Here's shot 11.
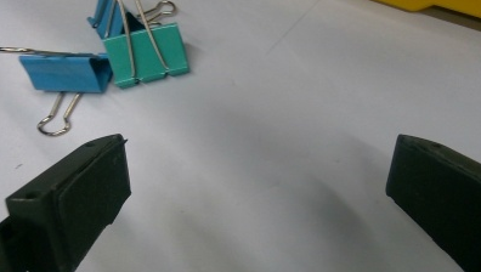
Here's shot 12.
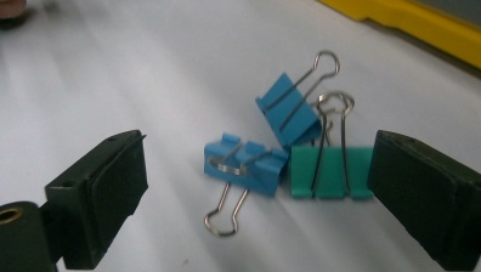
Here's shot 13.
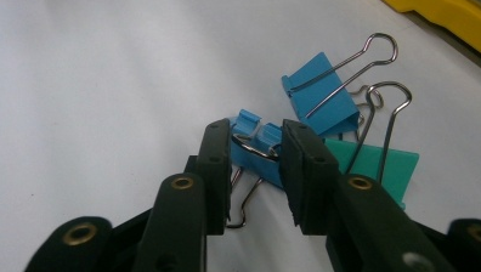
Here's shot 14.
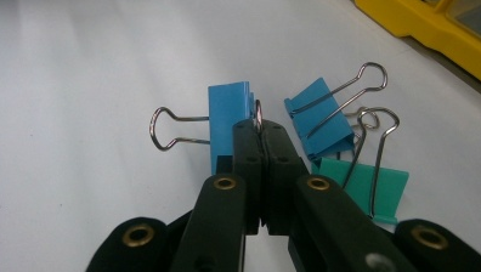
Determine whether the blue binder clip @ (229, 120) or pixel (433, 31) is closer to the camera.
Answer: The blue binder clip @ (229, 120) is the nearer one.
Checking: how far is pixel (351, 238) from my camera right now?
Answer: 0.054 metres.
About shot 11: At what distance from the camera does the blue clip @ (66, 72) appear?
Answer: It's 0.138 metres away.
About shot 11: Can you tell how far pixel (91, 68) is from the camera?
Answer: 0.137 metres.
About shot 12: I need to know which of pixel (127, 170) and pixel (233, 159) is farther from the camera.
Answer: I think pixel (233, 159).
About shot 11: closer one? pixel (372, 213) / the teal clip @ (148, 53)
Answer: It's pixel (372, 213).
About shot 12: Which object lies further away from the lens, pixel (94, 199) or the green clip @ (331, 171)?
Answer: That would be the green clip @ (331, 171).
